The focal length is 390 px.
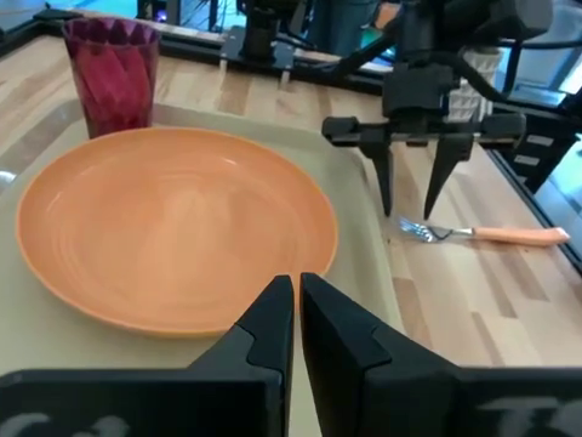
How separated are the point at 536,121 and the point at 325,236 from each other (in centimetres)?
60.0

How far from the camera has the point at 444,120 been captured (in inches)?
15.41

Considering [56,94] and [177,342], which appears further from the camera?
[56,94]

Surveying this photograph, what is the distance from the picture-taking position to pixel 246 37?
0.659 meters

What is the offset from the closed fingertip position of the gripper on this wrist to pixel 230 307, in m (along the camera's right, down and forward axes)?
(-0.046, 0.046, 0.177)

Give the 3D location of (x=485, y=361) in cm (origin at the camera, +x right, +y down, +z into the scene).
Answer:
(14.6, 10.8, 30.6)

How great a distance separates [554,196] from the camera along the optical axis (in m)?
2.588

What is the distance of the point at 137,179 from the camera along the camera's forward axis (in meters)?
0.379

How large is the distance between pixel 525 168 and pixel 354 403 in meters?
0.848

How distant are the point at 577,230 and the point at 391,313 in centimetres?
254.4

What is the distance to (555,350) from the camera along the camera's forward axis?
0.330 m

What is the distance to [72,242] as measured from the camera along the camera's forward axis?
29.7 centimetres

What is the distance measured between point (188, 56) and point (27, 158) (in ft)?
1.257

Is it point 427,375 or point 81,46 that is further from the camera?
point 81,46

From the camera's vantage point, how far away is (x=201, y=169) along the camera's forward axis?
41.7 centimetres

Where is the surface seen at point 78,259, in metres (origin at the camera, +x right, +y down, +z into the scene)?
(-0.163, 0.031, 0.287)

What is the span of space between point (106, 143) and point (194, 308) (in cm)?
19.8

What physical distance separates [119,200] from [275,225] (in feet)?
0.480

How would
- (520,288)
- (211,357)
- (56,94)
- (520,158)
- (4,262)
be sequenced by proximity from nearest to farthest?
(211,357), (4,262), (520,288), (56,94), (520,158)

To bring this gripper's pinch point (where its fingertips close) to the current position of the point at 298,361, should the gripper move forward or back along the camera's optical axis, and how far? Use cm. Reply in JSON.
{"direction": "forward", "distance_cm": 15.8}

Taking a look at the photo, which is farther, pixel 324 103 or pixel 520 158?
pixel 520 158

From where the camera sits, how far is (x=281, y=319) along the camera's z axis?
76 mm

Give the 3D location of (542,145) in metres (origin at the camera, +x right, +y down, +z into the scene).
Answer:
(0.460, -0.134, 0.759)

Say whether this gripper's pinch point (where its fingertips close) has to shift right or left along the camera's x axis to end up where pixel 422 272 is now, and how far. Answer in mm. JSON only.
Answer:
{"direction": "right", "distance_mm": 118}

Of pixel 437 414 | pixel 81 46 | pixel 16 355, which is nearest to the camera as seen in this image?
pixel 437 414

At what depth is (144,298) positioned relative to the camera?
0.906ft

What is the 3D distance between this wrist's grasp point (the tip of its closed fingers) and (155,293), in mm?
203
